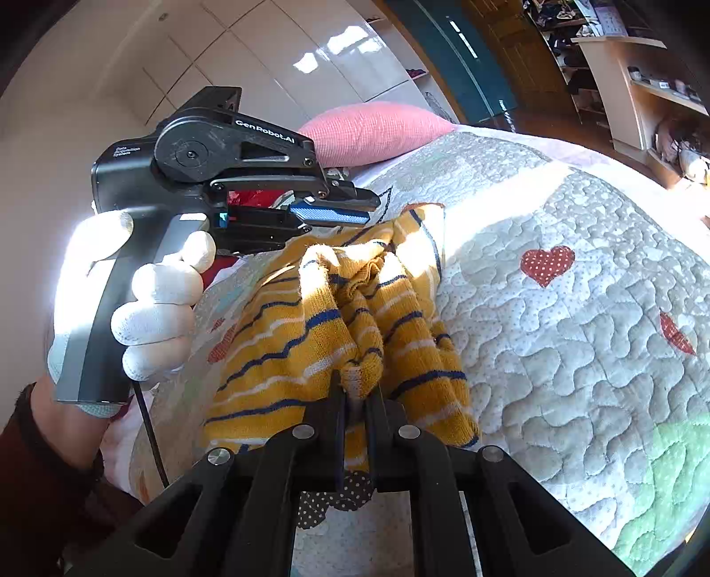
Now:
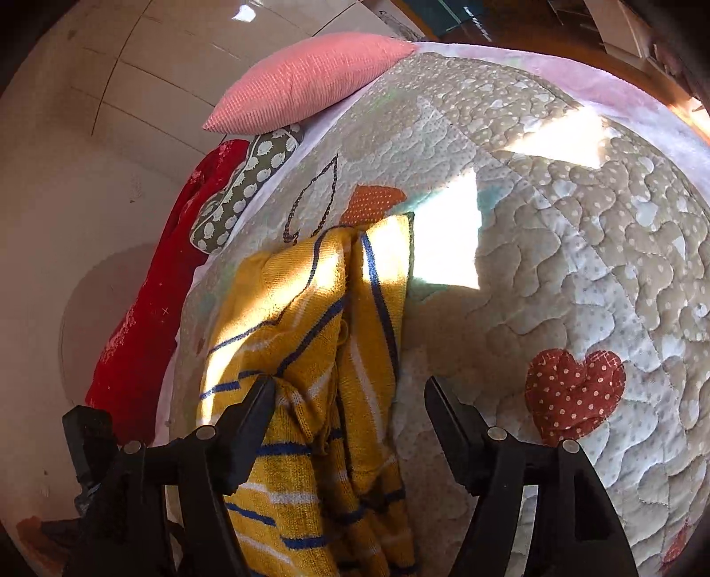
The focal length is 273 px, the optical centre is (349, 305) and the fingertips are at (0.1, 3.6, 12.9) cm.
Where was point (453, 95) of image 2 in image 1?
[480, 157]
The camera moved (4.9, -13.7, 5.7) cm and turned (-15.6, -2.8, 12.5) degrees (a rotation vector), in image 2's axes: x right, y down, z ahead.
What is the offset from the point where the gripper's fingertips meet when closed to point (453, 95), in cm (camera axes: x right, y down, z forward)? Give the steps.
Same point in image 1: (480, 157)
Lens distortion: too large to triangulate
Depth by eye ≈ 18.0 cm
Right of the camera ≈ 9.4 cm
Down from the camera ≈ -19.1 cm
Offset = (right, down, depth) - fingertips = (9.4, -19.1, 18.0) - (0.1, 3.6, 12.9) = (9.3, -22.7, 5.1) cm
Is that point where the fingertips would close? no
